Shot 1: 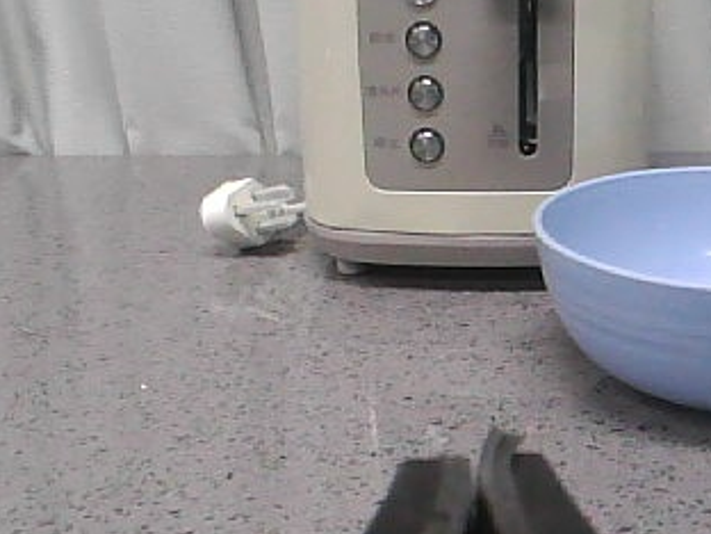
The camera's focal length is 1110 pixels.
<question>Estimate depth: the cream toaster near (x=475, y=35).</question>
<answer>41.7 cm</answer>
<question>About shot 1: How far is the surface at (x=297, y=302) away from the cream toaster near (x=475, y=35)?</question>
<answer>12.8 cm</answer>
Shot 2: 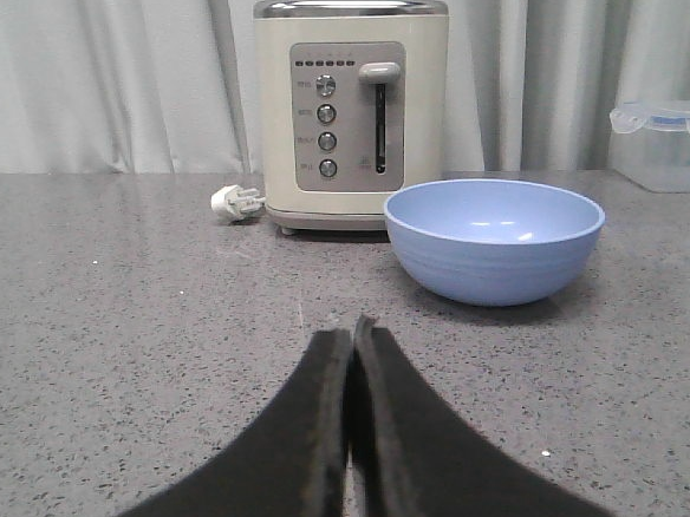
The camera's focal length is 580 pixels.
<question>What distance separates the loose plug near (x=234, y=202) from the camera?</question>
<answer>49.7 cm</answer>
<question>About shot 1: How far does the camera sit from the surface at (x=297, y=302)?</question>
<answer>45.7 cm</answer>
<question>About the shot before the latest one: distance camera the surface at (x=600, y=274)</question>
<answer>31.6 cm</answer>
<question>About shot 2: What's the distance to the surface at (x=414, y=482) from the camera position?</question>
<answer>6.5 cm</answer>
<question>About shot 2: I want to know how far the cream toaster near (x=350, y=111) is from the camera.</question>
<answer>41.6 cm</answer>
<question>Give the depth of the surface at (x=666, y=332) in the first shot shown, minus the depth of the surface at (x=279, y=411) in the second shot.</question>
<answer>22.4 cm</answer>
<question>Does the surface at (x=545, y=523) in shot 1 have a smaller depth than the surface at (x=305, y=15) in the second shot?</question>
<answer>yes</answer>
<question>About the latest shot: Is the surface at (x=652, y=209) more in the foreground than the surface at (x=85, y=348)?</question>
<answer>no</answer>
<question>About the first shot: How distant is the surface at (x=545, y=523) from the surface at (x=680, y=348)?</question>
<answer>22.4 cm</answer>
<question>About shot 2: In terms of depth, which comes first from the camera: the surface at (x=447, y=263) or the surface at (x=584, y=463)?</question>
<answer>the surface at (x=584, y=463)</answer>
